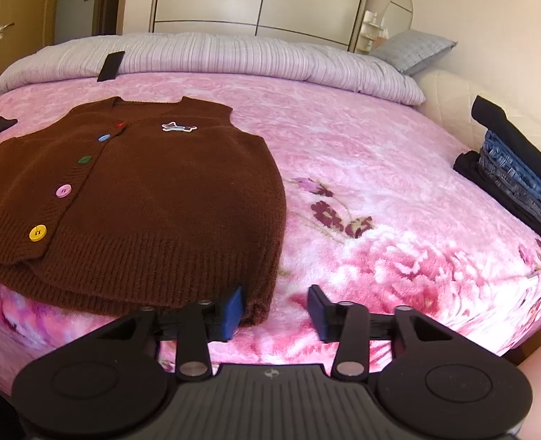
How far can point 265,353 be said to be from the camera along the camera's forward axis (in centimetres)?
15.7

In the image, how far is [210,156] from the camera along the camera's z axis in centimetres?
28.4

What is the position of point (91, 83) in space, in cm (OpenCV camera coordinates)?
(-61.2, -47.4, 65.6)

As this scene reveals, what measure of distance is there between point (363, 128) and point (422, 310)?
52.5 cm

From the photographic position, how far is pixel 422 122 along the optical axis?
2.857 feet

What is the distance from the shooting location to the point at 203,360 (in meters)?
0.059

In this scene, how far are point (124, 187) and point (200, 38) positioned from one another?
0.972 metres

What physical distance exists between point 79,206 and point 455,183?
0.606 meters

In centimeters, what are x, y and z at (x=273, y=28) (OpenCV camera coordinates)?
(2.1, -169.6, 187.1)

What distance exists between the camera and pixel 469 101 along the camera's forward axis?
78.7cm

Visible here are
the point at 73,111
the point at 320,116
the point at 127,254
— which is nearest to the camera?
the point at 127,254

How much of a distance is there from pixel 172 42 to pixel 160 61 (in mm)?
110

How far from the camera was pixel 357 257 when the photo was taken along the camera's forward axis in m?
0.220

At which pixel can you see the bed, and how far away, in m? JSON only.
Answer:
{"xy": [381, 204], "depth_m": 0.303}

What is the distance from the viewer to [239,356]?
0.507ft

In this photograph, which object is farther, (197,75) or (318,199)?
(197,75)

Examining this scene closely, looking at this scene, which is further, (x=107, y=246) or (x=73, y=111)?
(x=73, y=111)

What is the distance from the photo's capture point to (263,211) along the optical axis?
210 millimetres
